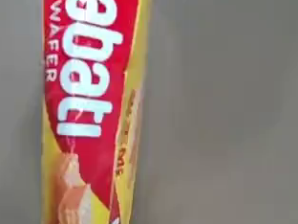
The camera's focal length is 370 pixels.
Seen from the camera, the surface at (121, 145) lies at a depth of 11.4cm.
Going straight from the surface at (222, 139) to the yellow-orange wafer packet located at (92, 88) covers 13.4cm.
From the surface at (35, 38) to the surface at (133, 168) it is 9.7cm.
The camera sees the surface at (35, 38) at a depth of 19.8cm.
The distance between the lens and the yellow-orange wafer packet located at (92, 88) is 10.1cm.
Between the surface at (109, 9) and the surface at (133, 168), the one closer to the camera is the surface at (109, 9).
